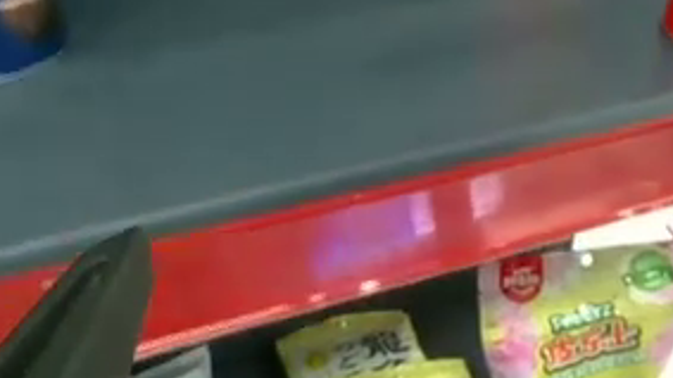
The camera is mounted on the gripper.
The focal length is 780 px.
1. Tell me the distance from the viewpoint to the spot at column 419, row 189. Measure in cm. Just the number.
30.7
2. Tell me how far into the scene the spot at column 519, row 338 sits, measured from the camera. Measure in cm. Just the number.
58.7
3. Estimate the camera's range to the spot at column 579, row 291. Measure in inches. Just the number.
23.0
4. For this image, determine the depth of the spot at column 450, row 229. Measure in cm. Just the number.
31.5
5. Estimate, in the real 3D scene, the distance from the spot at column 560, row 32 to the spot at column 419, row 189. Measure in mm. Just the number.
138
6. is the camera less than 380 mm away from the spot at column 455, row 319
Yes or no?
no
